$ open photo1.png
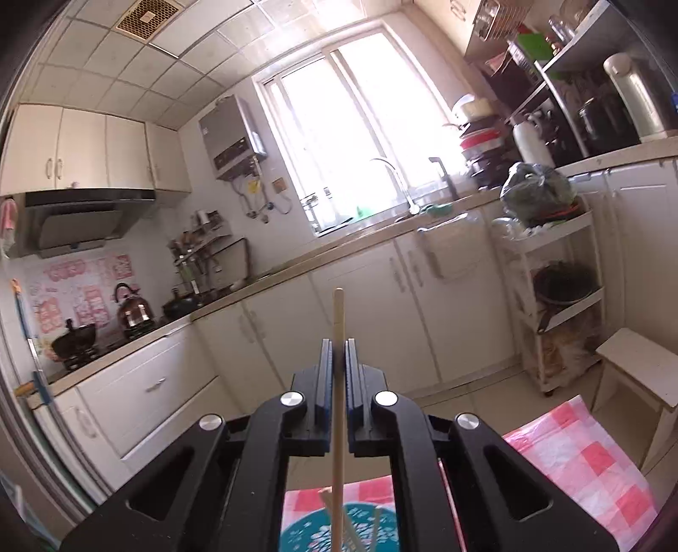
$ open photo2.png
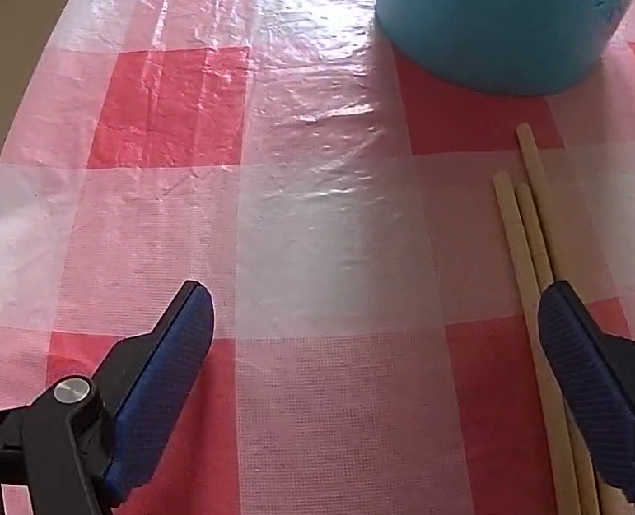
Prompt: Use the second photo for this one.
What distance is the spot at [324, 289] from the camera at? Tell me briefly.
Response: Approximately 14.0cm.

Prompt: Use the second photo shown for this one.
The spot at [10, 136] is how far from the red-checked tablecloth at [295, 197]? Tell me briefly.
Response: Looks like 11.1cm.

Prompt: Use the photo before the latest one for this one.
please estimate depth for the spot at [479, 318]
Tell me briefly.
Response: It's about 95.6cm away.

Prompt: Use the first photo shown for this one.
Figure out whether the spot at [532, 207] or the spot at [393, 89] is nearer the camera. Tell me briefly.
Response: The spot at [532, 207] is closest.

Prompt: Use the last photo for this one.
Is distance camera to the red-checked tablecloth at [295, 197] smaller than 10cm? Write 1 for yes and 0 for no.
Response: 0

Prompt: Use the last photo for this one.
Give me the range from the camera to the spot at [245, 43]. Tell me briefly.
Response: It's about 18.3cm away.

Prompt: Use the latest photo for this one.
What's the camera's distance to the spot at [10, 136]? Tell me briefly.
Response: Close to 16.0cm.

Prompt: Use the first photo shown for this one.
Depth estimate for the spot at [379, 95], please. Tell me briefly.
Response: It's about 139.9cm away.

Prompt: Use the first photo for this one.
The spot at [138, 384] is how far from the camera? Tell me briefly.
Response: 81.6cm.

